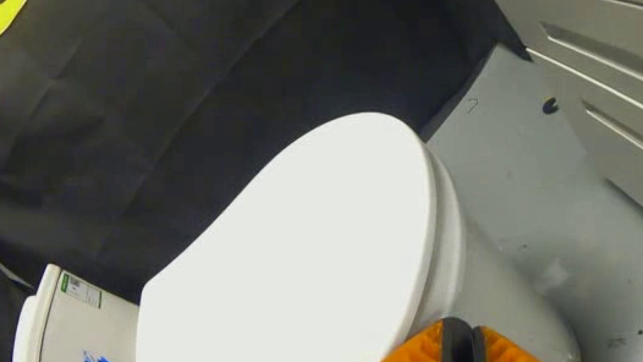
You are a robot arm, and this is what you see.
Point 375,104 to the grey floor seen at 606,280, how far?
81.5 cm.

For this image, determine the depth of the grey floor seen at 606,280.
38.8 cm.

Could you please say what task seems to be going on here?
Possibly opening or cleaning a toilet

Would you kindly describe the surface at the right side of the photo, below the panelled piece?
A smooth grey floor

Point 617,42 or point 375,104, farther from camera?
Point 375,104.

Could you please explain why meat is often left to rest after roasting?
Resting helps the meat keep more of its juices when it is sliced.

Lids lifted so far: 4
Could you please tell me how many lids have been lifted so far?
4 lids

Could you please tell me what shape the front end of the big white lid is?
Rounded, like an oval

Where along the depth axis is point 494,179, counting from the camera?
62.5 cm.

